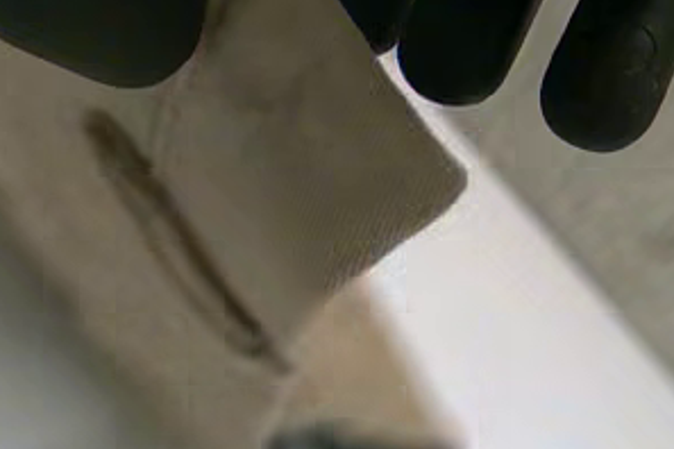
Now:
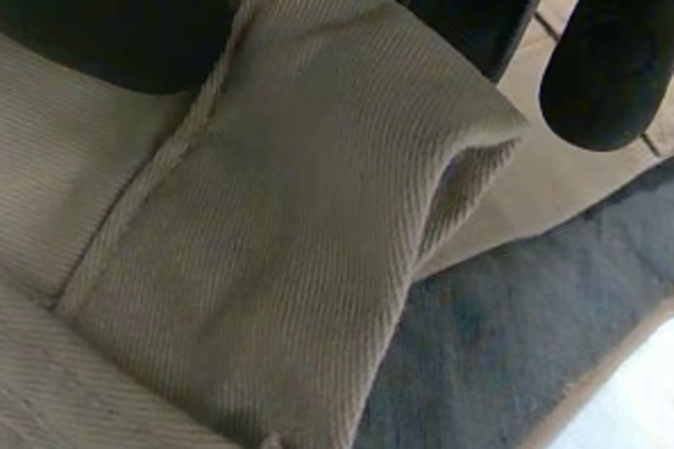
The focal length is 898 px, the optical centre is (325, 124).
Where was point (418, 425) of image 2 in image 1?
out of view
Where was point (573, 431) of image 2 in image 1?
out of view
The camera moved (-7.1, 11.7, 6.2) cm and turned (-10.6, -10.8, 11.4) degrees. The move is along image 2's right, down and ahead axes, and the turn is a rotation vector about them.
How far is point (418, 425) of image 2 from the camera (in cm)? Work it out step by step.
Match in image 1: out of view, so can't triangulate
Depth by eye ≈ 14.5 cm
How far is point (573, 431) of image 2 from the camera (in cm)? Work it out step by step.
Match in image 1: out of view, so can't triangulate
Depth by eye ≈ 15.8 cm
